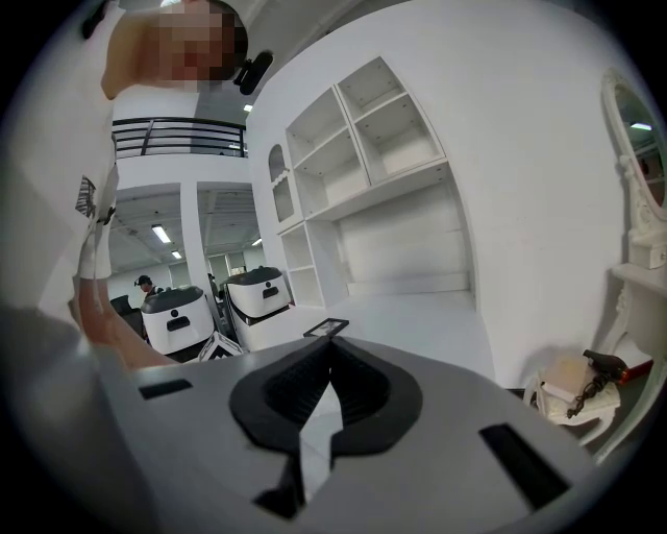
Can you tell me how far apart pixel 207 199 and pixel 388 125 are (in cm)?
277.7

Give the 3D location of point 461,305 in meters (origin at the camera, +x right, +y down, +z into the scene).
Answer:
(0.481, 0.165, 0.487)

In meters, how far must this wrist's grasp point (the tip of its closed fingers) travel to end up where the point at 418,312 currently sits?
0.57

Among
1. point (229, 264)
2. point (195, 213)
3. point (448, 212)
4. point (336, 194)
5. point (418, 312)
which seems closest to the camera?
point (418, 312)

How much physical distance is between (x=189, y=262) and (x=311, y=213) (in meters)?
1.62

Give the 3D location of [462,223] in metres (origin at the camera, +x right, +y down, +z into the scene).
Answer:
(0.519, -0.152, 0.522)

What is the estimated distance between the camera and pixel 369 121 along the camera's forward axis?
539mm

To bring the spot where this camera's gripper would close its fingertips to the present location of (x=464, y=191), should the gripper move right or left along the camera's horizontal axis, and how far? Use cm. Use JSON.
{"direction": "right", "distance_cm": 41.3}

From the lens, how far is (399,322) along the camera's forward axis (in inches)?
20.33

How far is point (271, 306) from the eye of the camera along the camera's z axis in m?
1.33

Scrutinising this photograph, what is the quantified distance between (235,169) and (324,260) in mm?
2072

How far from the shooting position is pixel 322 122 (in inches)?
31.88

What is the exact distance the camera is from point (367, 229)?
92.0 cm

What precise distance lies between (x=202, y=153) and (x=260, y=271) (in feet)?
6.82

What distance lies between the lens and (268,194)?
64.28 inches

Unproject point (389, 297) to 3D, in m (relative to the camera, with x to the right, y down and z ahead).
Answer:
(0.297, 0.194, 0.800)

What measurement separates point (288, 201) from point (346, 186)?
14.31 inches

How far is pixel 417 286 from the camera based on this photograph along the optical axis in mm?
738

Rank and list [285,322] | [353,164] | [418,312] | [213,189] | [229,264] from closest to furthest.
[418,312] → [285,322] → [353,164] → [213,189] → [229,264]

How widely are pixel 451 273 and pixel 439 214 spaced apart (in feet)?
0.94

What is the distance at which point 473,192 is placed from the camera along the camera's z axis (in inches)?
18.76

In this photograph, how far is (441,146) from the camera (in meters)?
0.39

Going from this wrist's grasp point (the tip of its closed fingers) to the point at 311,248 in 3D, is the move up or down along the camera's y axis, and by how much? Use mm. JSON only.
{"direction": "up", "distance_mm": 120}

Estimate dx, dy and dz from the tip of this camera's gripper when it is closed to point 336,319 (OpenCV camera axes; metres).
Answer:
(0.018, 0.193, 0.535)

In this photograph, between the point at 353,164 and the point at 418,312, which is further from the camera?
the point at 353,164

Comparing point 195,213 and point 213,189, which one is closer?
point 195,213
